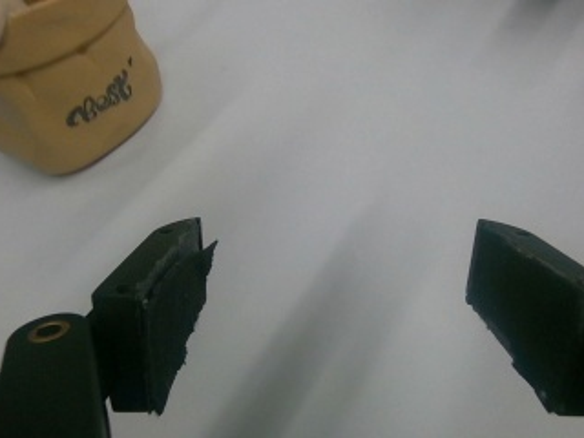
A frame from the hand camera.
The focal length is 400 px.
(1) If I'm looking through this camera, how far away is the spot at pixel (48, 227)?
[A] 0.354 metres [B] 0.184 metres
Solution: [B] 0.184 metres
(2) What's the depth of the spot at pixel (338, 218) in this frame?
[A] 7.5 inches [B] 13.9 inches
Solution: [A] 7.5 inches
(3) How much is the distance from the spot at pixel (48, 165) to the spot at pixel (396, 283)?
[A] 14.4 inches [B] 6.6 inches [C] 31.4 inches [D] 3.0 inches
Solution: [B] 6.6 inches
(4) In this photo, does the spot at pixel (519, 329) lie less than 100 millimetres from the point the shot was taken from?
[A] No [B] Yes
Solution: [B] Yes
